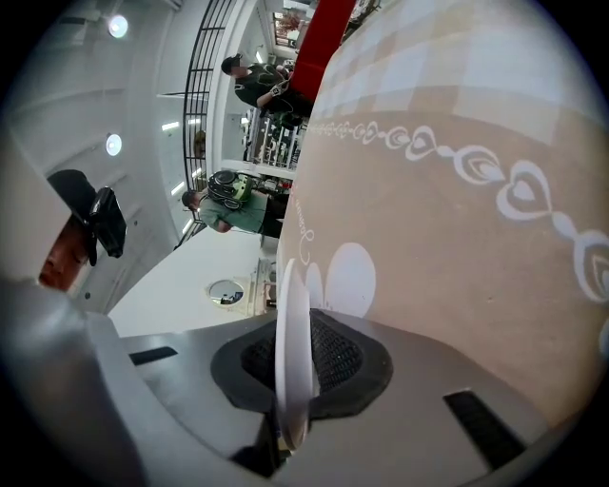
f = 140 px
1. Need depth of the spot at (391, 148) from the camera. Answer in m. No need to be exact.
Its depth is about 0.07 metres.
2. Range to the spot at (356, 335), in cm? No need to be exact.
Roughly 7 centimetres from the viewpoint.
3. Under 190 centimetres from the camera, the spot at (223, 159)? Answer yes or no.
No
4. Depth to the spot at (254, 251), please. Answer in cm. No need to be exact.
Estimated at 299 centimetres.
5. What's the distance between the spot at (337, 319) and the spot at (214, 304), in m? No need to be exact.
It comes to 2.62 metres.
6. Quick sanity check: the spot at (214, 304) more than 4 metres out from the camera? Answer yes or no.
No
